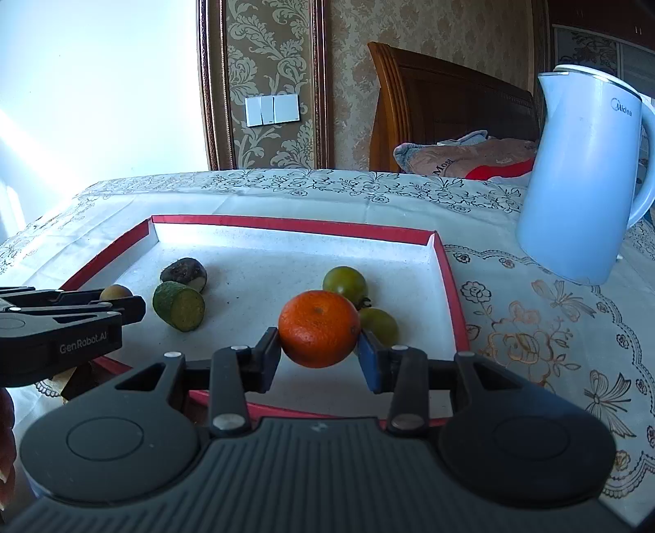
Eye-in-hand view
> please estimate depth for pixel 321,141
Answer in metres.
Approx. 0.991 metres
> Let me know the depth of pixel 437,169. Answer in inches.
Approx. 35.8 inches
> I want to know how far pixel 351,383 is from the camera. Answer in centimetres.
Approx. 17.6 centimetres
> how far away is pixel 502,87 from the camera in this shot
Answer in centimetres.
Approx. 144.7 centimetres
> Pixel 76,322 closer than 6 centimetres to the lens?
No
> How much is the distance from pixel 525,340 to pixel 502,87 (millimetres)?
Approx. 1982 millimetres
